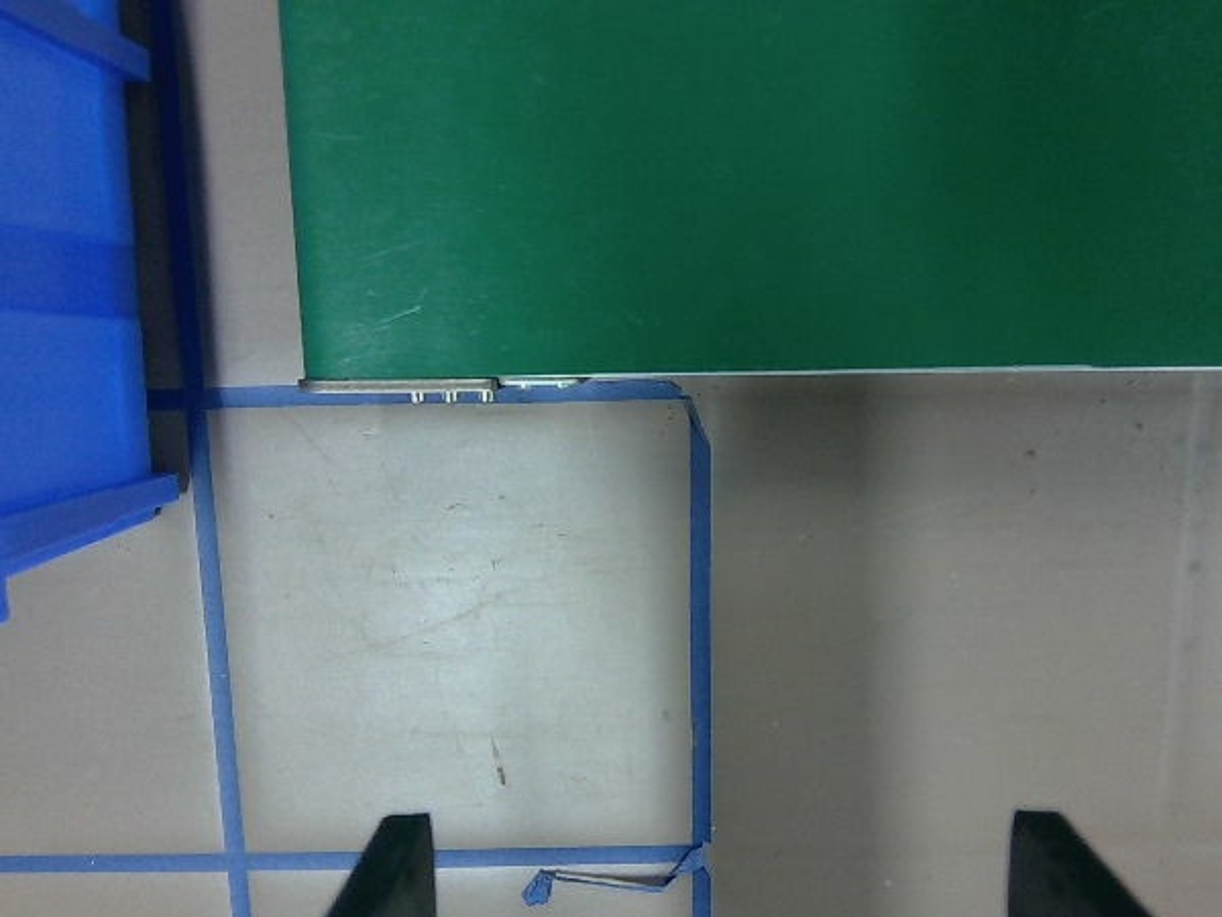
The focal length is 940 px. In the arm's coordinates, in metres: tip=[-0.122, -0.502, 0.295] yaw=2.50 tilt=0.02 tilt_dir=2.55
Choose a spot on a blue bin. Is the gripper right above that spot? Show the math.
Blue bin: pixel (78, 483)
Where the gripper would land: (676, 540)
Error right in the image ≈ -0.249 m
Error up in the image ≈ 0.039 m
Image right, in the arm's axes = (cos(yaw), sin(yaw)) = (cos(2.50), sin(2.50)) = (-0.801, 0.598)
Image up, in the arm's axes = (-sin(yaw), cos(yaw)) = (-0.598, -0.801)
Move = error right × image right + error up × image up = -0.249 × (-0.801, 0.598) + 0.039 × (-0.598, -0.801) = (0.176, -0.180) m
Target = tip + move = (-0.122, -0.502) + (0.176, -0.180) = (0.054, -0.682) m
Length of the move = √(0.176² + (-0.180)²) = 0.252 m
Lined up (within 0.02 m)? 0.252 ≥ 0.02, so no
